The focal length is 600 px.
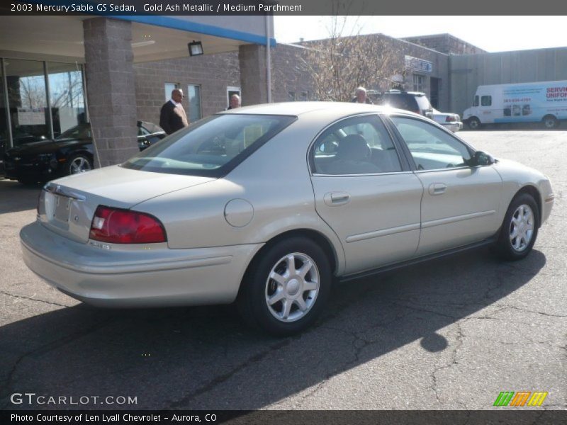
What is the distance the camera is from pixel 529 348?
389 cm

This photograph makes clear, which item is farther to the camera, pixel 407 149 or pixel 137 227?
pixel 407 149

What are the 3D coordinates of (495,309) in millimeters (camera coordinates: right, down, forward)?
(1631, 746, 4621)

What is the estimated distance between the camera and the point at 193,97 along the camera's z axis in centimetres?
1981

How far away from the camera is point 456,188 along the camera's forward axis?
16.7 ft

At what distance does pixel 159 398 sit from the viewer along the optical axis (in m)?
3.26

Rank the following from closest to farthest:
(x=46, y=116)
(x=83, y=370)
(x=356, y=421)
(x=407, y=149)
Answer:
(x=356, y=421)
(x=83, y=370)
(x=407, y=149)
(x=46, y=116)

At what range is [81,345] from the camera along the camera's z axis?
4.00 meters

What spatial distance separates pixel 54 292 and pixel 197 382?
2.25 meters

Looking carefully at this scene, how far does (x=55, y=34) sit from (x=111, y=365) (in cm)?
1007

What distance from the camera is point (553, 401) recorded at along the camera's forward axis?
3.22m

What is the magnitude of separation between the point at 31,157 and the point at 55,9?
385 cm

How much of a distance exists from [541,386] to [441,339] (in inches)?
30.4

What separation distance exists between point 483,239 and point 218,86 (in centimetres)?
1634

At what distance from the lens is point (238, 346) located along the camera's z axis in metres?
3.96

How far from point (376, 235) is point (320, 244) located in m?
0.51

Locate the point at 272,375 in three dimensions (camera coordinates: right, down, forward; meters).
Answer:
(-0.07, 0.96, 3.55)

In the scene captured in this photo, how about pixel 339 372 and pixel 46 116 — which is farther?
pixel 46 116

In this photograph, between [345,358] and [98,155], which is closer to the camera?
[345,358]

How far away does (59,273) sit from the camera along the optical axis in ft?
12.1

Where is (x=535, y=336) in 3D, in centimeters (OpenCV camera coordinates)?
(172, 84, 408)

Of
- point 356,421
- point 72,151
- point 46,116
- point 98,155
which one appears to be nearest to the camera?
point 356,421

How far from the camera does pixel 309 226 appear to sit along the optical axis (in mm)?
4059
